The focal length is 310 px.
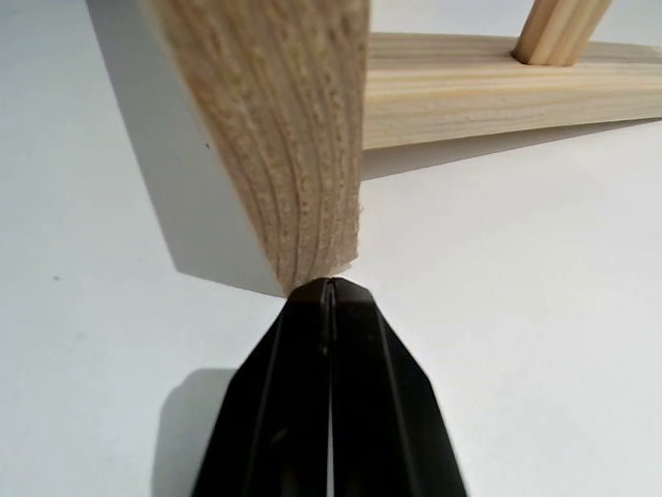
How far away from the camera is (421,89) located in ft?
0.351

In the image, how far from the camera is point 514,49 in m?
0.135

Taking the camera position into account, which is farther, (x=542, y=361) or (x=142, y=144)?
(x=142, y=144)

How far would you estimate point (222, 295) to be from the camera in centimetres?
10.0

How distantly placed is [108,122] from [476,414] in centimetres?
18.6

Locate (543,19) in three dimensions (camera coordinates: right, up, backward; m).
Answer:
(0.083, 0.096, -0.120)

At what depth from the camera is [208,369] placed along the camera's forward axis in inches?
3.46

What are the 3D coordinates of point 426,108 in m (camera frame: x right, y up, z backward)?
(0.034, 0.056, -0.111)

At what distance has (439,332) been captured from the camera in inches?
4.00

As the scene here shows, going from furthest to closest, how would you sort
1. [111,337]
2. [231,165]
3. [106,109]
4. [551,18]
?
[106,109] → [551,18] → [111,337] → [231,165]

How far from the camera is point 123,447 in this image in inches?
3.03

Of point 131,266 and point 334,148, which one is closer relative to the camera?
point 334,148

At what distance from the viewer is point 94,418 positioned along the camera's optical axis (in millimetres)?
80

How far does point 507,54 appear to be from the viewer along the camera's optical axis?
0.444ft

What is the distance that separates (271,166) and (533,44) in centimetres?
13.1

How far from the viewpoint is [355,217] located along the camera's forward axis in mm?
91

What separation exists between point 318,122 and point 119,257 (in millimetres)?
82

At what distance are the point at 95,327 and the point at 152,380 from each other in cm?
2.5

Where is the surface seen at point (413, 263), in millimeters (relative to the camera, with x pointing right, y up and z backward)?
(30, 1, -115)

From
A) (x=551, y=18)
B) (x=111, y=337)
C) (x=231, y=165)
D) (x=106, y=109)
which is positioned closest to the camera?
(x=231, y=165)

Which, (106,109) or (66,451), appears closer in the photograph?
(66,451)

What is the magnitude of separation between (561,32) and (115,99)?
19.9cm

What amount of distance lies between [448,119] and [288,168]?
3.10 inches
